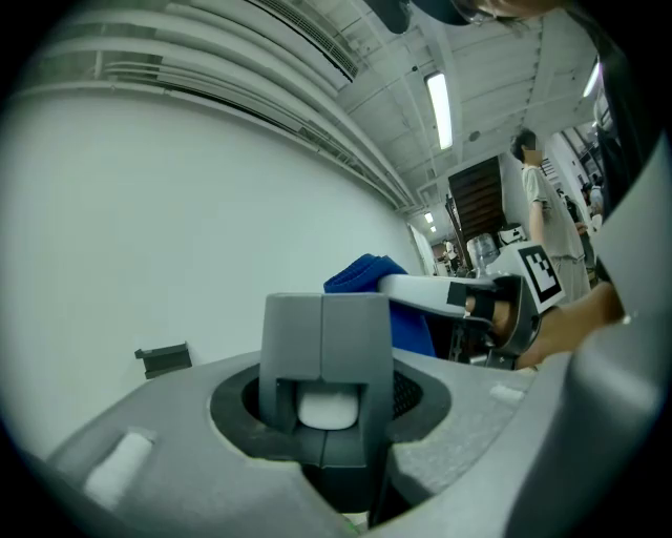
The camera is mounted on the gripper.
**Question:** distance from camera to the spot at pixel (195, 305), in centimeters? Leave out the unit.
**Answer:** 48.3

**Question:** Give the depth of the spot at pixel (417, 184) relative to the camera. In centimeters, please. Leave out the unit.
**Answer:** 291.4

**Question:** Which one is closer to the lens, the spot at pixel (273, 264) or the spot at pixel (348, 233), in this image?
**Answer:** spot at pixel (273, 264)

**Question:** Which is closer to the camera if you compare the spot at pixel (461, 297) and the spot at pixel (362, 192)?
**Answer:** spot at pixel (461, 297)

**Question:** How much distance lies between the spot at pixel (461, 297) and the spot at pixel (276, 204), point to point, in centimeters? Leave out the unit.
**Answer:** 102.4

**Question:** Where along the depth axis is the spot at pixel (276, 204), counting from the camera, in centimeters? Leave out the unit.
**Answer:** 93.2

